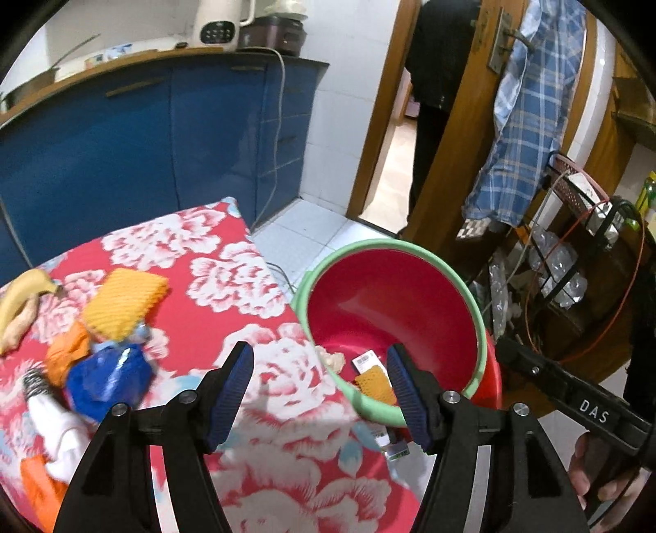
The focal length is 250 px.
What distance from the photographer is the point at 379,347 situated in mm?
493

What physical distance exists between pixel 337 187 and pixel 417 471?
48.84 inches

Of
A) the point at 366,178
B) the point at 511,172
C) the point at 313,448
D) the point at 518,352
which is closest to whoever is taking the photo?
the point at 518,352

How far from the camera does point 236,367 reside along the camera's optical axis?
0.095 meters

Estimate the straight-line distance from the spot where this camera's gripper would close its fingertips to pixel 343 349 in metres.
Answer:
0.373

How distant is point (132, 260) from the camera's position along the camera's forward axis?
0.242 metres

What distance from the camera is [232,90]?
564 mm

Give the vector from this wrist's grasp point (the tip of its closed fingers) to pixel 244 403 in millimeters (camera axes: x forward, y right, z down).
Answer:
(39, -58, 58)

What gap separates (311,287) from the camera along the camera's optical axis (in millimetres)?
288

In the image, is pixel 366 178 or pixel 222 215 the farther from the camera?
pixel 366 178

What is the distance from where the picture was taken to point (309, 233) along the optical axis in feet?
3.909

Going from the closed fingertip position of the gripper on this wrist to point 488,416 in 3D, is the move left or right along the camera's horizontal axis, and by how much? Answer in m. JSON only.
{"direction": "right", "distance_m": 0.057}

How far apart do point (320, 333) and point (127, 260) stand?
13.64 inches

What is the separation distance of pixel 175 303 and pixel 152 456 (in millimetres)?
144

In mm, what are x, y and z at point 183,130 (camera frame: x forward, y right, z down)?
(506, -367, -395)

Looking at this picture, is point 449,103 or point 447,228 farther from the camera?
point 449,103

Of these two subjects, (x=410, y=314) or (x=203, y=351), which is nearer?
(x=203, y=351)

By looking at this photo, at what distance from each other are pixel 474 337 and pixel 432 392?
264mm

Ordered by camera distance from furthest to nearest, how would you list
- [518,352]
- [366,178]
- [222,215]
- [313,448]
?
[366,178] > [222,215] > [313,448] > [518,352]

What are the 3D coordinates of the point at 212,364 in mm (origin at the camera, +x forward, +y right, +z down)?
(186, -90, 68)

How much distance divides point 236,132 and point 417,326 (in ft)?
2.522

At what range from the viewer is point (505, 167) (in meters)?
0.505

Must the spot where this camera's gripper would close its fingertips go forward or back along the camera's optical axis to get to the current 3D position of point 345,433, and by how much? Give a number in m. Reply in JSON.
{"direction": "forward", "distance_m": 0.036}

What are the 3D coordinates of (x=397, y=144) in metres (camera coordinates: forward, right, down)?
(2.554, 0.870, -1.591)

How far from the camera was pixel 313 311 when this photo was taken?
0.342 m

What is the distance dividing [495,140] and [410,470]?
679 mm

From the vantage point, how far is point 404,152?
237.3 cm
